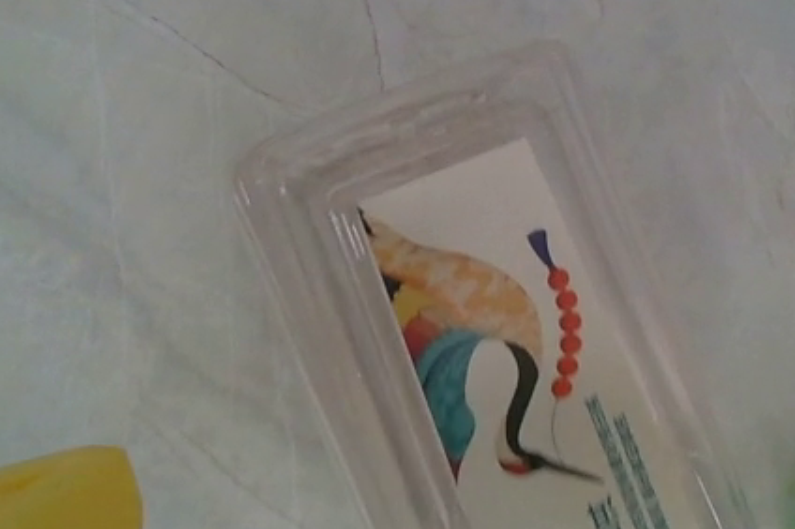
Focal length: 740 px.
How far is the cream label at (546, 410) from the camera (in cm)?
10.6
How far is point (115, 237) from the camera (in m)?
0.145
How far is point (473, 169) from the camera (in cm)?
10.1
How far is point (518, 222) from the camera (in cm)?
10.2
